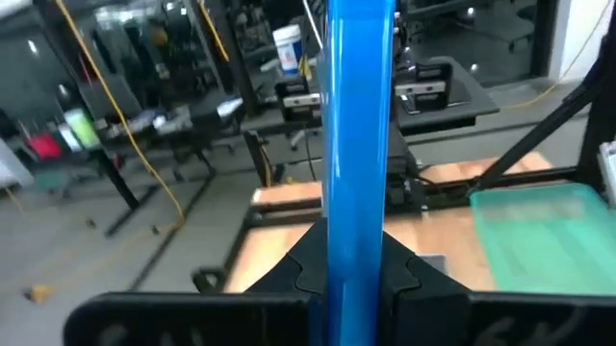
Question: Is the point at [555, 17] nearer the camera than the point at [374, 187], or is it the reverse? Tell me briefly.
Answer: The nearer one is the point at [374, 187].

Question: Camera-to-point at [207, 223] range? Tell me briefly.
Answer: Estimated at 2.42 meters.

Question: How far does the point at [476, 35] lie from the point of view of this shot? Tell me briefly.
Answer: Around 3.14 meters.

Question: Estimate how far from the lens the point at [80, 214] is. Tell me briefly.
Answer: I'd say 3.15 meters.

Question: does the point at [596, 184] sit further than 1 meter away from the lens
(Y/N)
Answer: N

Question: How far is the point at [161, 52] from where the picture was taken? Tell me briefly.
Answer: I'd say 3.36 meters.

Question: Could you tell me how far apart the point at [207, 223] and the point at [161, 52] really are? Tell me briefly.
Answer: About 2.12 meters, straight-line.

